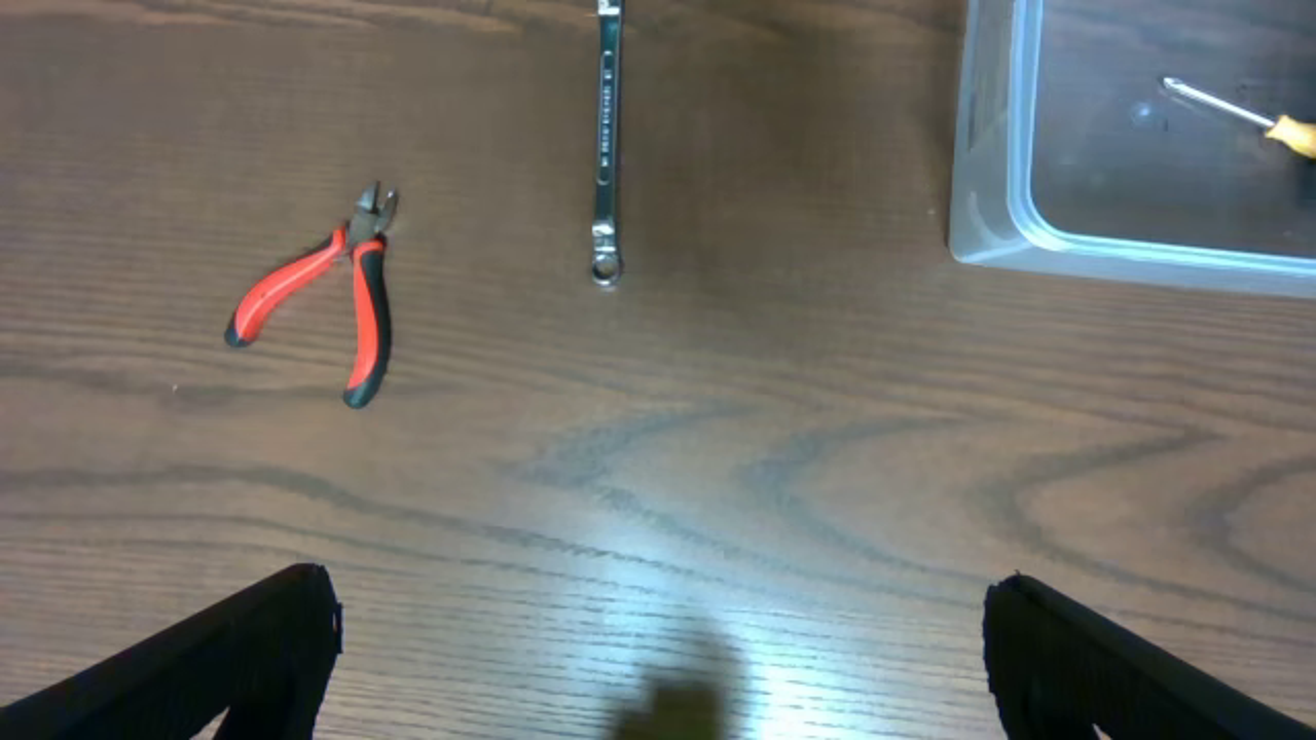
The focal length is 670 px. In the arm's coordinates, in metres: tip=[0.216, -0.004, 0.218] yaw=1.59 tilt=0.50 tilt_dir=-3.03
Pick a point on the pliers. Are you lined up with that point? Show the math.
Pliers: pixel (358, 239)
Spot straight below the gripper: (684, 461)
Error right in the picture ≈ -0.164 m
Error up in the picture ≈ 0.108 m
Picture right, in the arm's axes = (cos(yaw), sin(yaw)) = (cos(1.59), sin(1.59)) = (-0.019, 1.000)
Picture up, in the arm's axes = (-sin(yaw), cos(yaw)) = (-1.000, -0.019)
Move = error right · picture right + error up · picture up = -0.164 · (-0.019, 1.000) + 0.108 · (-1.000, -0.019) = (-0.105, -0.166) m
Target = tip + move = (0.216, -0.004) + (-0.105, -0.166) = (0.111, -0.170) m
Distance to move = √((-0.105)² + (-0.166)²) = 0.196 m
Lined up (within 0.02 m)? 0.196 ≥ 0.02, so no
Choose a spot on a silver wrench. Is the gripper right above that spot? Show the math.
Silver wrench: pixel (605, 268)
Spot straight below the gripper: (684, 461)
Error right in the picture ≈ -0.039 m
Error up in the picture ≈ 0.094 m
Picture right, in the arm's axes = (cos(yaw), sin(yaw)) = (cos(1.59), sin(1.59)) = (-0.019, 1.000)
Picture up, in the arm's axes = (-sin(yaw), cos(yaw)) = (-1.000, -0.019)
Move = error right · picture right + error up · picture up = -0.039 · (-0.019, 1.000) + 0.094 · (-1.000, -0.019) = (-0.093, -0.041) m
Target = tip + move = (0.216, -0.004) + (-0.093, -0.041) = (0.123, -0.045) m
Distance to move = √((-0.093)² + (-0.041)²) = 0.102 m
Lined up (within 0.02 m)? 0.102 ≥ 0.02, so no
